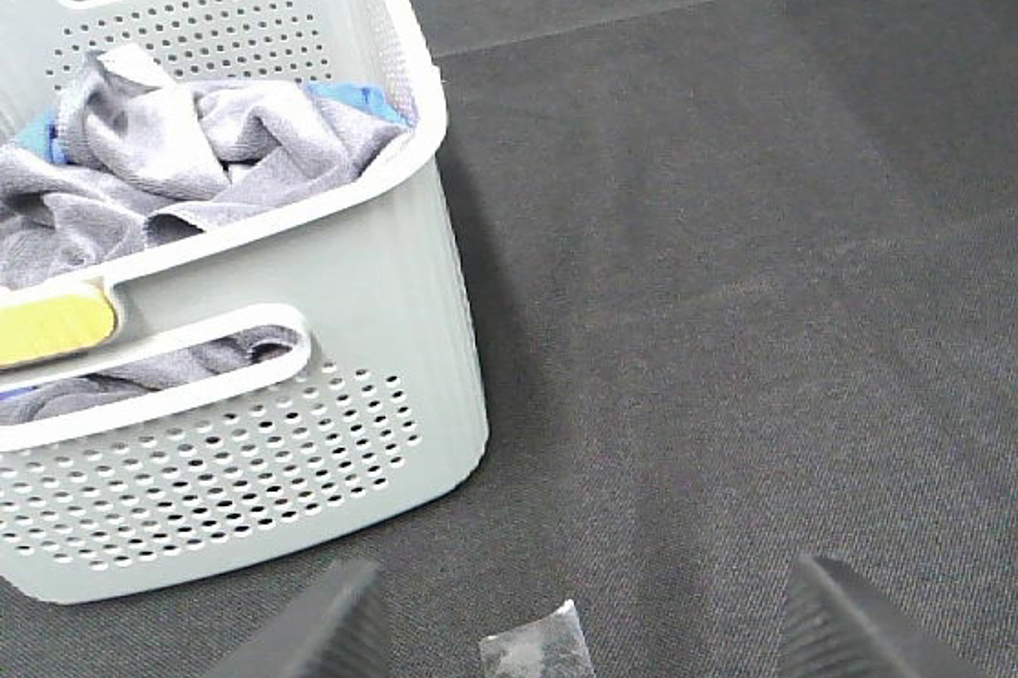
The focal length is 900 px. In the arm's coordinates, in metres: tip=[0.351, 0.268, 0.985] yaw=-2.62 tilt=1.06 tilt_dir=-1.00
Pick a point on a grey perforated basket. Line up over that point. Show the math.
Grey perforated basket: pixel (276, 446)
Where the gripper would land: below the picture
Error right in the picture ≈ -0.134 m
Error up in the picture ≈ 0.161 m
Picture right, in the arm's axes = (cos(yaw), sin(yaw)) = (cos(-2.62), sin(-2.62)) = (-0.867, -0.498)
Picture up, in the arm's axes = (-sin(yaw), cos(yaw)) = (0.498, -0.867)
Move = error right × picture right + error up × picture up = -0.134 × (-0.867, -0.498) + 0.161 × (0.498, -0.867) = (0.196, -0.073) m
New position = tip + move = (0.351, 0.268) + (0.196, -0.073) = (0.547, 0.195) m
Length of the move = √(0.196² + (-0.073)²) = 0.209 m
Lined up before moving (within 0.02 m)? 0.209 ≥ 0.02, so no
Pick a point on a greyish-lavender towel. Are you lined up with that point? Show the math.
Greyish-lavender towel: pixel (185, 152)
Where the gripper would land: below the picture
Error right in the picture ≈ -0.220 m
Error up in the picture ≈ 0.349 m
Picture right, in the arm's axes = (cos(yaw), sin(yaw)) = (cos(-2.62), sin(-2.62)) = (-0.867, -0.498)
Picture up, in the arm's axes = (-sin(yaw), cos(yaw)) = (0.498, -0.867)
Move = error right × picture right + error up × picture up = -0.220 × (-0.867, -0.498) + 0.349 × (0.498, -0.867) = (0.365, -0.193) m
New position = tip + move = (0.351, 0.268) + (0.365, -0.193) = (0.716, 0.075) m
Length of the move = √(0.365² + (-0.193)²) = 0.413 m
Lined up (within 0.02 m)? 0.413 ≥ 0.02, so no
